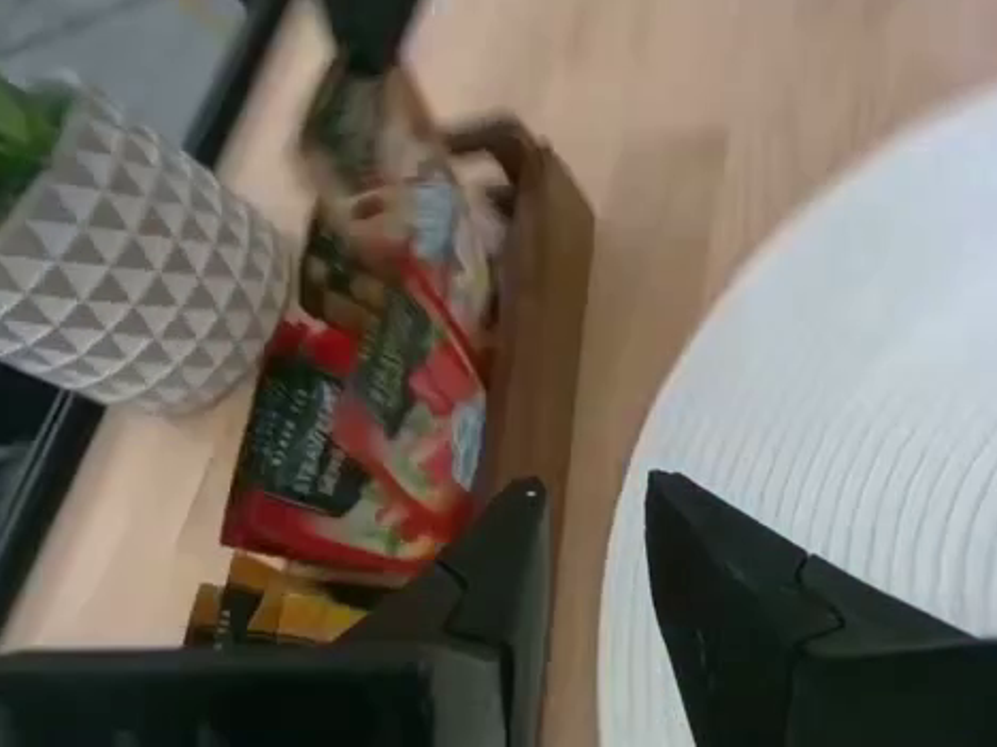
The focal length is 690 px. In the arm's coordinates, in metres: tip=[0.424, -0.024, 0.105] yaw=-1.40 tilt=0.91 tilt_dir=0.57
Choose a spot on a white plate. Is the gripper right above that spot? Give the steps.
White plate: at (929, 399)
Going straight down, the gripper lands at: (735, 594)
Offset right in the picture ≈ 0.061 m
Offset up in the picture ≈ 0.050 m
Picture right, in the arm's axes = (cos(yaw), sin(yaw)) = (cos(-1.40), sin(-1.40)) = (0.170, -0.985)
Picture up, in the arm's axes = (-sin(yaw), cos(yaw)) = (0.985, 0.170)
Move = offset right · picture right + offset up · picture up = 0.061 · (0.170, -0.985) + 0.050 · (0.985, 0.170) = (0.060, -0.052) m
Target = tip + move = (0.424, -0.024) + (0.060, -0.052) = (0.484, -0.076) m
Length of the move = √(0.060² + (-0.052)²) = 0.079 m
Lined up (within 0.02 m)? 0.079 ≥ 0.02, so no
